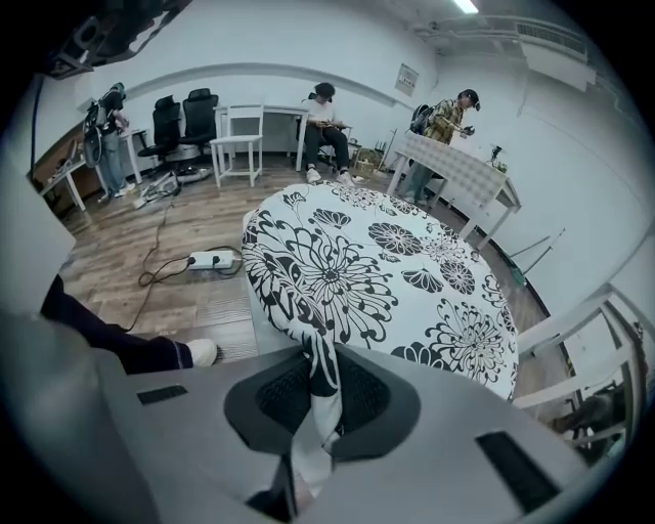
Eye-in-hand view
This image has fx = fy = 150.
Which is closer to the camera if you compare point (219, 237) and point (250, 204)? Reply in plain English.
Answer: Weighing point (219, 237) against point (250, 204) for camera distance, the nearer is point (219, 237).
Tell me the distance from the camera to point (277, 136). Reply in plain English.
Answer: The distance from the camera to point (277, 136) is 79.6 inches.
Point (200, 208) and point (201, 276): which one is nearer to the camera? Reply in plain English.
Answer: Of point (200, 208) and point (201, 276), the lower depth value goes to point (201, 276).
Work out how far point (416, 189) is from the camera's viewpoint. Reply in plain English.
Answer: As far as I can tell, point (416, 189) is 67.4 inches from the camera.
Range to point (228, 252)? Reply in plain English.
Answer: Point (228, 252) sits 26.5 inches from the camera.
